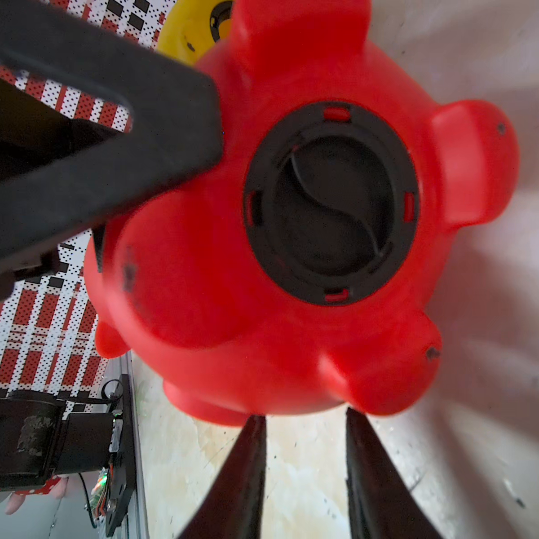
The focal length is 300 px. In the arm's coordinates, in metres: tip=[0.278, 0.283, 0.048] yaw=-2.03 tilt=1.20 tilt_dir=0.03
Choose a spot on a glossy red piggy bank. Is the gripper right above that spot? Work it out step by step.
Glossy red piggy bank: pixel (262, 285)
Spot straight below the gripper: (381, 438)
Gap right in the image ≈ 0.031 m (as if seen from straight overhead; perspective puts the point's pixel left of the landing spot)
Gap up in the image ≈ 0.027 m
Image right, in the arm's axes = (cos(yaw), sin(yaw)) = (cos(-2.03), sin(-2.03)) = (-0.443, -0.896)
Image up, in the arm's axes = (-sin(yaw), cos(yaw)) = (0.896, -0.443)
Move = gap right × image right + gap up × image up = 0.031 × (-0.443, -0.896) + 0.027 × (0.896, -0.443) = (0.010, -0.040) m
Goal = tip + move = (0.278, 0.283) + (0.010, -0.040) = (0.288, 0.243) m
Length of the move = √(0.010² + (-0.040)²) = 0.041 m
Lined up (within 0.02 m)? 0.041 ≥ 0.02, so no
